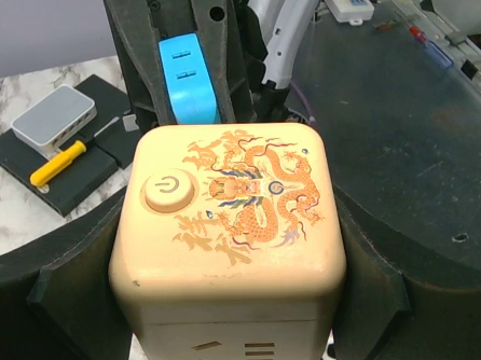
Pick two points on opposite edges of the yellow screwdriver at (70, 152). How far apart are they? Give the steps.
Actual size ≈ 15.2 cm
Opposite edges: (33, 183), (117, 116)
Size in the image = √((117 - 33)² + (183 - 116)²) = 107 px
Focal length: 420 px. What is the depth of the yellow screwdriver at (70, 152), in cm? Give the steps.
Depth = focal length × actual size / size in the image = 420 × 15.2 / 107 = 59.7 cm
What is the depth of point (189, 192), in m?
0.109
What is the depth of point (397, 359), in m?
0.069
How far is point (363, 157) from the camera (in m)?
0.675
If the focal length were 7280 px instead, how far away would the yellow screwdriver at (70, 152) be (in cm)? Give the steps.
Depth = focal length × actual size / size in the image = 7280 × 15.2 / 107 = 1034.2 cm
